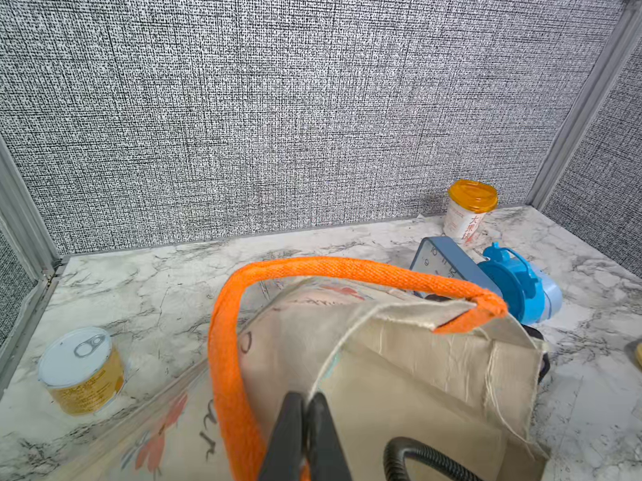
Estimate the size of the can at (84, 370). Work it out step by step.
True size ≈ 9.1 cm
Edge pixels: (59, 337), (108, 401)
Size in the image = √((108 − 59)² + (401 − 337)²) = 81 px
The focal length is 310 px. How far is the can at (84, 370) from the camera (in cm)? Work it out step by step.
Distance = focal length × true size / size in the image = 310 × 9.1 / 81 = 34.8 cm
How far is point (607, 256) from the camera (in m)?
0.710
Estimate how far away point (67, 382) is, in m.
0.329
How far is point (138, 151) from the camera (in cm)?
53.3
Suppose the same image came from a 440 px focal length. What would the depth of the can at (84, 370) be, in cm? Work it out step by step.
Distance = focal length × true size / size in the image = 440 × 9.1 / 81 = 49.4 cm
